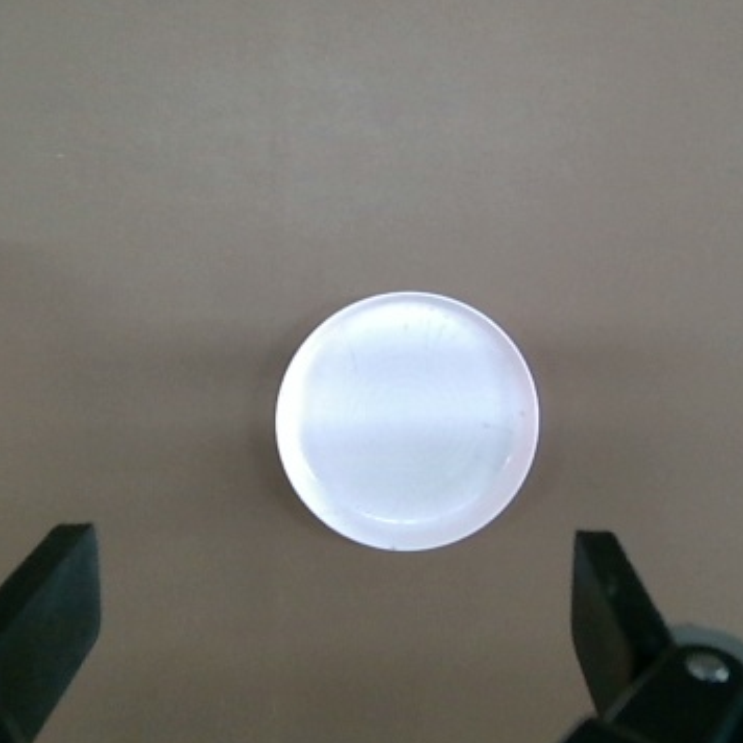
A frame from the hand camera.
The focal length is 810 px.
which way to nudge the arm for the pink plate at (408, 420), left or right Measured against the claw, the pink plate at (408, 420) lies right.
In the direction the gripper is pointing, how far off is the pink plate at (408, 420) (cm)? Looking down the gripper's axis, the fingertips are behind the pink plate at (408, 420) by 41.1 cm.
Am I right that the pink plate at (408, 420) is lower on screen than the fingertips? No.
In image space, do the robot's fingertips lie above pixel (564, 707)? Yes.
